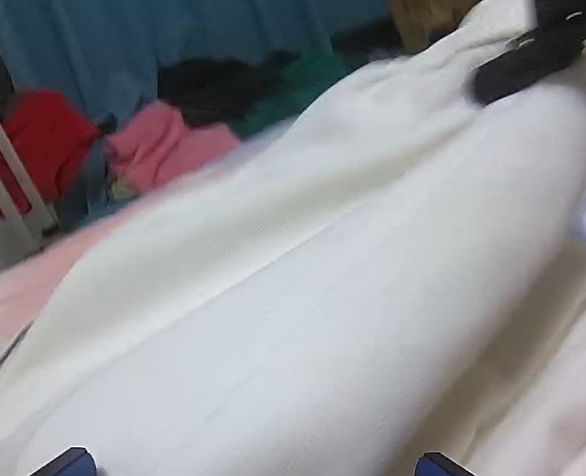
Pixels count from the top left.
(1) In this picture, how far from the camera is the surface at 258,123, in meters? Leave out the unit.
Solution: 1.41
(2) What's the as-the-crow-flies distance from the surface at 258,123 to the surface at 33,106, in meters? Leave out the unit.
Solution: 0.59
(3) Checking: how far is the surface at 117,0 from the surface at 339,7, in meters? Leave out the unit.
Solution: 0.75
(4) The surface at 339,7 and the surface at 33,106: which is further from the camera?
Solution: surface at 339,7
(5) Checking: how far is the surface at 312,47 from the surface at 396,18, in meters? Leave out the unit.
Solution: 0.31
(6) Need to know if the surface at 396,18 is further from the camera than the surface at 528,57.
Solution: yep
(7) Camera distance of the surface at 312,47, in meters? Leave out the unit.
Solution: 1.85
